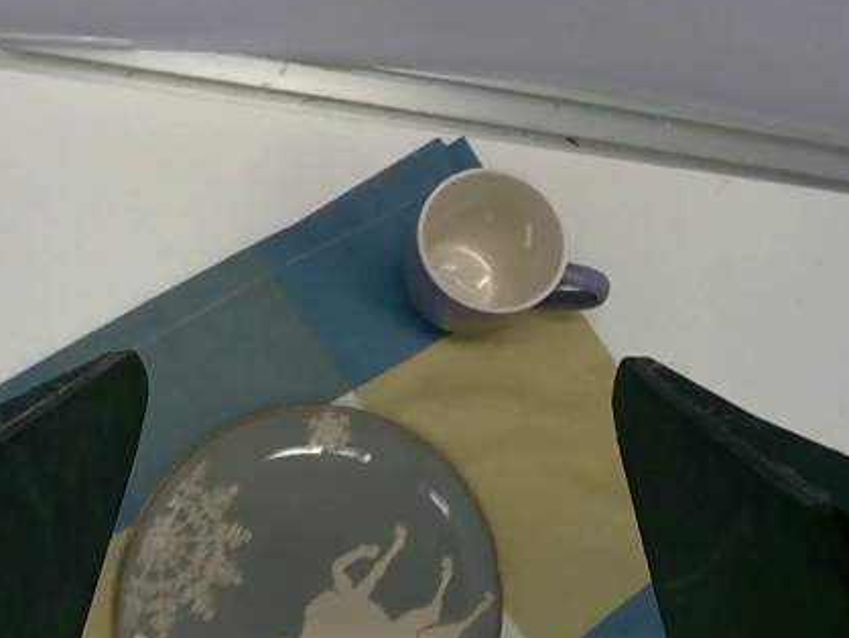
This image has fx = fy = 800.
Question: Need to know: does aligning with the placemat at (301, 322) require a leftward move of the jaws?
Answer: yes

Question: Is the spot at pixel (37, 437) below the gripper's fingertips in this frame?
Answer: yes

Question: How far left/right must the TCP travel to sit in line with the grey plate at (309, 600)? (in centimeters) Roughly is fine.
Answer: left: 5 cm

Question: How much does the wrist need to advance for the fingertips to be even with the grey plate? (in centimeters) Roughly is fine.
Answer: 6 cm

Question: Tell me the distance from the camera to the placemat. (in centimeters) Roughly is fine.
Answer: 49 cm

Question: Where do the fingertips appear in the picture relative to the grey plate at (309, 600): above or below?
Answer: above

